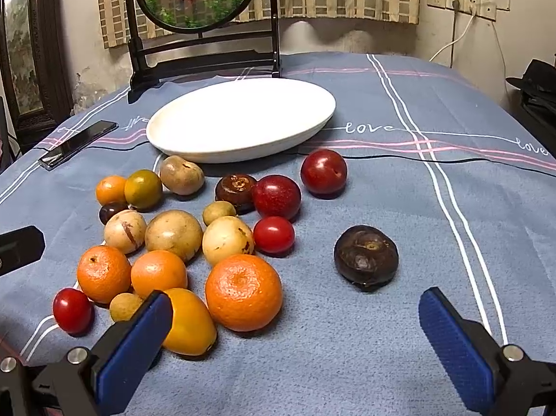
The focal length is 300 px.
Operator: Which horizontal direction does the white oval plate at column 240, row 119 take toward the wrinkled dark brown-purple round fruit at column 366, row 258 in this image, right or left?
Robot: Right
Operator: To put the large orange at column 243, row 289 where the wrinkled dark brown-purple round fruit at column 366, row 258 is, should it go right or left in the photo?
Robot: Right
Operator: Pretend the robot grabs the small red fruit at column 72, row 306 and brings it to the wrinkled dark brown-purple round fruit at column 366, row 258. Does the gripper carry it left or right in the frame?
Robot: Right
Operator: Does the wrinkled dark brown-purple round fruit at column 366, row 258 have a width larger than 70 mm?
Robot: No
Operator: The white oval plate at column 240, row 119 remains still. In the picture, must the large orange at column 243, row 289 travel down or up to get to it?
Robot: Up
